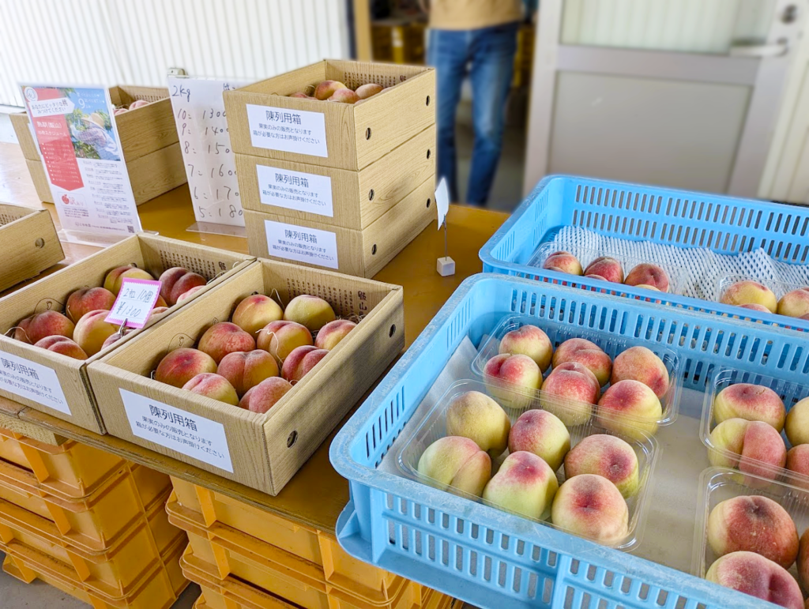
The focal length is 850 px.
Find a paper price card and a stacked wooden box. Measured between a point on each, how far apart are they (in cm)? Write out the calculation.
Paper price card: pixel (207, 147), depth ≈ 145.3 cm
Stacked wooden box: pixel (336, 164), depth ≈ 120.0 cm
Offset across the image ≈ 24.9 cm
Depth offset = 145.3 - 120.0 = 25.3 cm
Distance = sqrt(offset across the image^2 + depth offset^2) = sqrt(24.9^2 + 25.3^2) = 35.5 cm
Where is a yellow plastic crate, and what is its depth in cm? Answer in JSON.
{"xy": [284, 539], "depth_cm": 104.8}
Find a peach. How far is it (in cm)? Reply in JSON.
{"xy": [753, 529], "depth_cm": 81.7}
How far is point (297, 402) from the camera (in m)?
0.93
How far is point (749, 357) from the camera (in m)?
1.01
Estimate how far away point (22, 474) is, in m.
1.30
